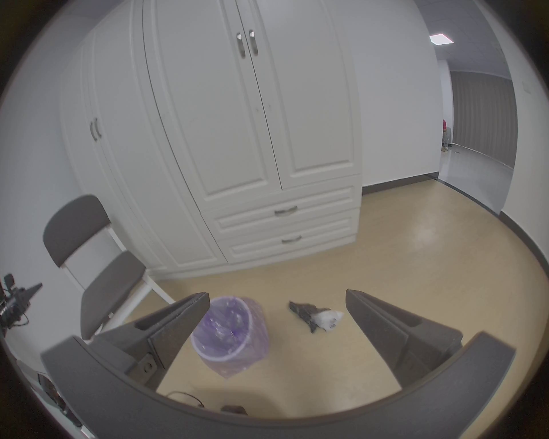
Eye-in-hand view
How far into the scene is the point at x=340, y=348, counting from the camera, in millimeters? The depth is 430 millimeters.
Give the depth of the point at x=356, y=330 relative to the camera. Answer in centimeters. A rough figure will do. It's about 47 centimeters away.
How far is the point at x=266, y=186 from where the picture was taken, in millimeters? Around 629 millimeters.
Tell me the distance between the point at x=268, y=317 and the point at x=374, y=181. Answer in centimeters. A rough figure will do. Just about 144 centimeters.
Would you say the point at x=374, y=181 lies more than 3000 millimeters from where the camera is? No
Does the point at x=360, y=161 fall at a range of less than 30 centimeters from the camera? No
